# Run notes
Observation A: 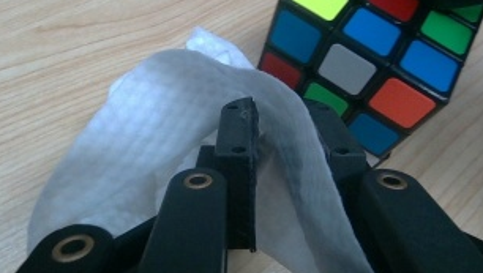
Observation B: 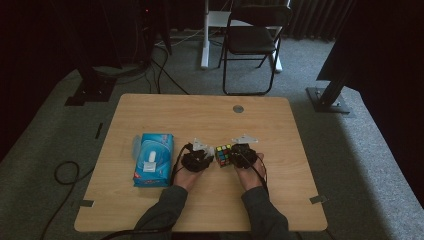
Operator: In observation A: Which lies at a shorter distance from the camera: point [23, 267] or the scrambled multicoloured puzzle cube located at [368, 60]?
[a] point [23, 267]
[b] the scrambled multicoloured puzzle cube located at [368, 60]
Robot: a
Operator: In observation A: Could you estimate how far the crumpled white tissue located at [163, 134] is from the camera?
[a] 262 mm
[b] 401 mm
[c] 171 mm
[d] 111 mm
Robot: d
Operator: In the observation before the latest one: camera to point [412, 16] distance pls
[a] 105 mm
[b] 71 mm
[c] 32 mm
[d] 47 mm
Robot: a
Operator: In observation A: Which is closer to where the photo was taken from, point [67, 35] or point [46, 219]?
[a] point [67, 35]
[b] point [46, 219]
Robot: b
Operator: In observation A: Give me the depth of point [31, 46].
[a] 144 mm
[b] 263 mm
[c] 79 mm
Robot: a
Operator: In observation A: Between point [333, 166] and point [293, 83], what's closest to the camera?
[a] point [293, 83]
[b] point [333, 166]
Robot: b
